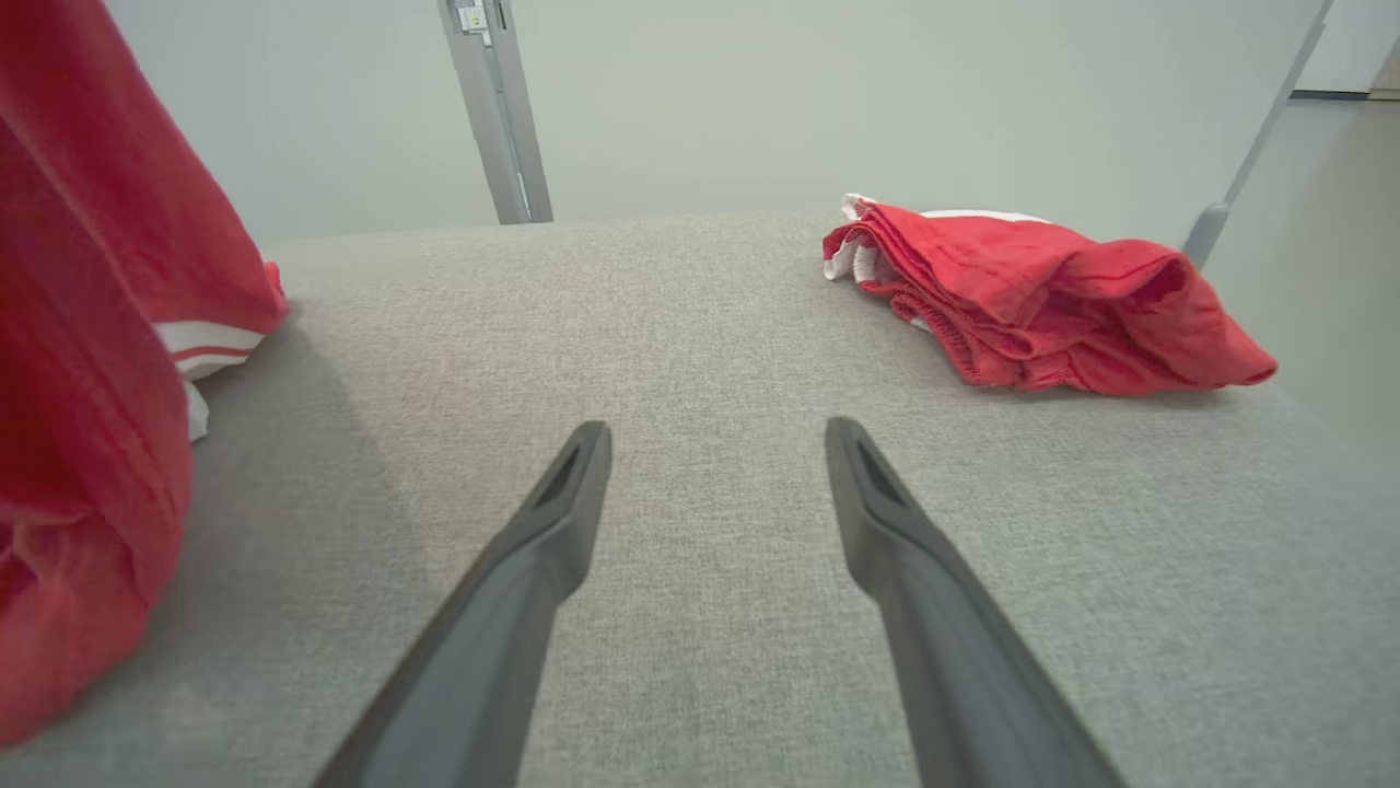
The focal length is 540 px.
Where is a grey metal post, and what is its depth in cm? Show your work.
Position in the image: (498, 109)
Endpoints: (468, 116), (530, 104)
Apparent size = sqrt((530 - 468)**2 + (116 - 104)**2) = 63 px
Real size ~ 7.4 cm
Distance = focal length * real size / apparent size = 540 * 7.4 / 63 = 63.4 cm
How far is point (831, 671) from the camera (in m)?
0.152
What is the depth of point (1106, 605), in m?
0.165
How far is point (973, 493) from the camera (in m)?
0.196
